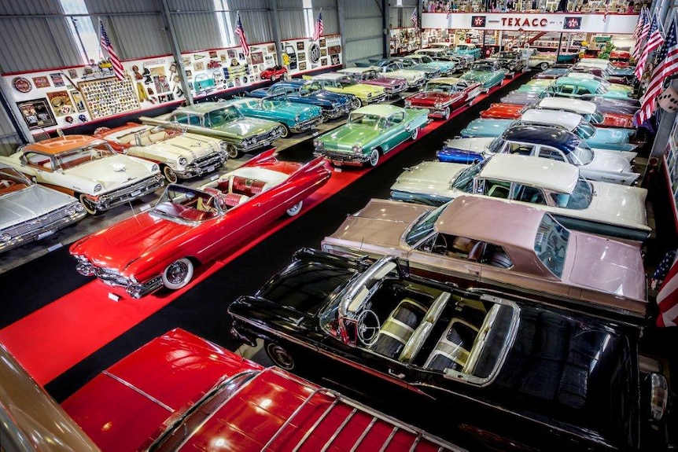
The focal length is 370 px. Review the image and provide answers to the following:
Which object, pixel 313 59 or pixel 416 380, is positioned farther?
pixel 313 59

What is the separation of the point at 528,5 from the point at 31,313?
29322mm

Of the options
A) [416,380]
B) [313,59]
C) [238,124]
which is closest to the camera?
[416,380]

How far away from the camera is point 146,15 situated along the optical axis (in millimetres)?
13758

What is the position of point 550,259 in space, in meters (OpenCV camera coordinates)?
(2.45, 0.39, 4.25)

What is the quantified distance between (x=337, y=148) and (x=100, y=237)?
5.64 m

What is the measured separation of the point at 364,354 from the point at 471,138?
7.23m

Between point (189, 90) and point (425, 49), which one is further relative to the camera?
point (425, 49)

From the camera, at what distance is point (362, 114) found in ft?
33.7

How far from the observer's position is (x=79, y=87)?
12.4 metres

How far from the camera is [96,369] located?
4590 millimetres

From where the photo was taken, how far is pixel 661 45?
1027cm

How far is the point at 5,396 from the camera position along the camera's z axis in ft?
4.02

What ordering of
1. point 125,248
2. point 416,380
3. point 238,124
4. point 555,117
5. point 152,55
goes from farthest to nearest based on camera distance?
point 152,55 → point 238,124 → point 555,117 → point 125,248 → point 416,380

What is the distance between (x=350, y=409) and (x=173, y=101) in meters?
15.5

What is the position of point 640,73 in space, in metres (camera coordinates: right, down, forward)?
(9.09, -4.60, 11.02)

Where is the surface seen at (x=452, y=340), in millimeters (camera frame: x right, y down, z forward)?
(1090, 1102, 3510)

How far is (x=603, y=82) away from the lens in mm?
12812

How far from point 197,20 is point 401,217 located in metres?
14.5

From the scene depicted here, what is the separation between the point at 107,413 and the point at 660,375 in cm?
453

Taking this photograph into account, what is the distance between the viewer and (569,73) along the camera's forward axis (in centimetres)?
1395

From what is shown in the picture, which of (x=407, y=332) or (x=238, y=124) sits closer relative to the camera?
(x=407, y=332)

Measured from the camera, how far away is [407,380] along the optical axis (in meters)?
3.17
